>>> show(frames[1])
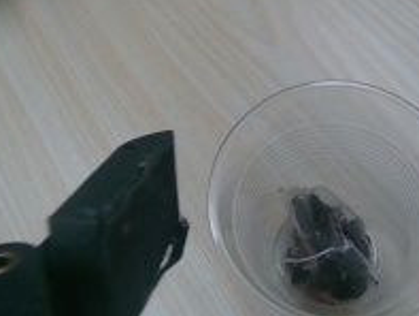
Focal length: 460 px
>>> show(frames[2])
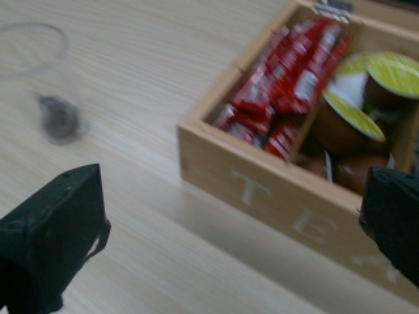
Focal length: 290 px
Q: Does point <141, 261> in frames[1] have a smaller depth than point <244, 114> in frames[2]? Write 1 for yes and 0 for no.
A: 1
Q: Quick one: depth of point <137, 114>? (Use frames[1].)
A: 25.5 cm.
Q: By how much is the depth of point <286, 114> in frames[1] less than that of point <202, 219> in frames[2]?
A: 9.7 cm.
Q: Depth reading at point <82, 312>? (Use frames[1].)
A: 7.4 cm.
